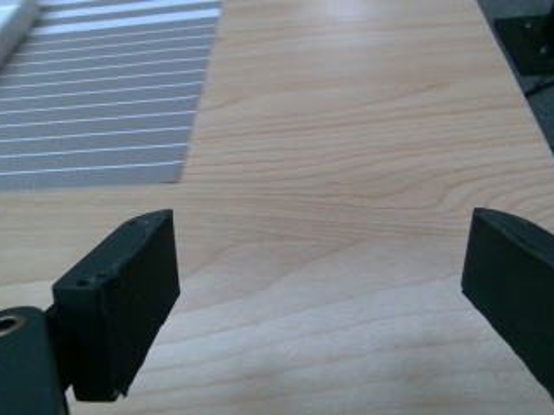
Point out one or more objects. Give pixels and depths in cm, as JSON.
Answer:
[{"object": "placemat", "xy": [80, 111], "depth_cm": 22.9}]

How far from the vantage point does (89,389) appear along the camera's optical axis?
0.234ft

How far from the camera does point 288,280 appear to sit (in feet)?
0.493

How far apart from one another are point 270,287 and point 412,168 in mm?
86

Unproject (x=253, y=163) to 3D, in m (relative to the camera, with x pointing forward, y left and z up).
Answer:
(0.188, 0.011, 0.022)

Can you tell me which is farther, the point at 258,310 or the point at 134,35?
the point at 134,35

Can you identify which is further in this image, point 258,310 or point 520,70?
point 520,70

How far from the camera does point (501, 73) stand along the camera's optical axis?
0.654 ft

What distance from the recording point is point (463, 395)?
0.119m

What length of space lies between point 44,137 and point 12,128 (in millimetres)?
26

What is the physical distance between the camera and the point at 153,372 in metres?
0.138

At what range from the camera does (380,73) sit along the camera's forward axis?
212 mm

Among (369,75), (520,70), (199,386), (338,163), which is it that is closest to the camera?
(199,386)

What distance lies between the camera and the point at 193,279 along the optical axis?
15.6 centimetres

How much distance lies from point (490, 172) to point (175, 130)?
160mm

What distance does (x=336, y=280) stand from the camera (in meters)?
0.147

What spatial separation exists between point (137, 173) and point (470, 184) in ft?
0.524

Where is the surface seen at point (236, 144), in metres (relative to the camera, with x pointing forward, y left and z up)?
(0.196, 0.021, 0.033)
